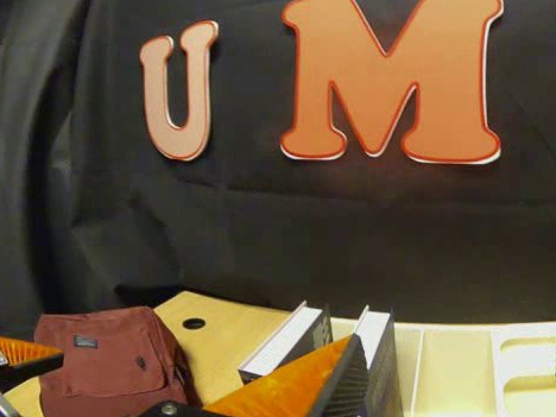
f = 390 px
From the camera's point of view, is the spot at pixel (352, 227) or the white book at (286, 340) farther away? The spot at pixel (352, 227).
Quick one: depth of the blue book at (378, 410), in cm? Approx. 31.5 centimeters.
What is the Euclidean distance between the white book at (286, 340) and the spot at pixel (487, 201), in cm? Approx. 40.2 centimeters.
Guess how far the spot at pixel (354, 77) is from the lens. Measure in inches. Approx. 22.0 inches.
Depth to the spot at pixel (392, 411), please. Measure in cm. Approx. 37.3 centimeters.
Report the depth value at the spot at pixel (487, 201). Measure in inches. Approx. 21.1 inches.
